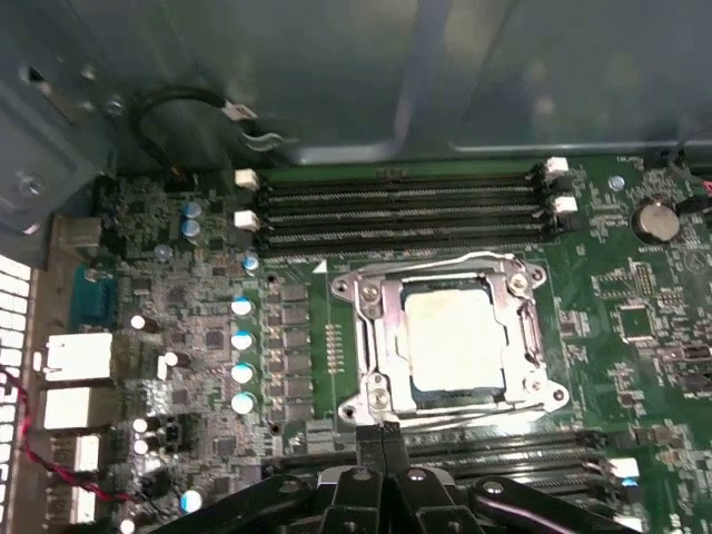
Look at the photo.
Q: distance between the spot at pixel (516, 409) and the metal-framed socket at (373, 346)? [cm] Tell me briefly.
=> I get 6.9 centimetres.
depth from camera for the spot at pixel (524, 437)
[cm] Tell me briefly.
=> 19.0 centimetres.
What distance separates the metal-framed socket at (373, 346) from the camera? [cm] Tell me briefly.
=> The metal-framed socket at (373, 346) sits about 19.5 centimetres away.
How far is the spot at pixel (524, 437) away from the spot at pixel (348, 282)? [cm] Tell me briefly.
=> Straight line: 10.3 centimetres.
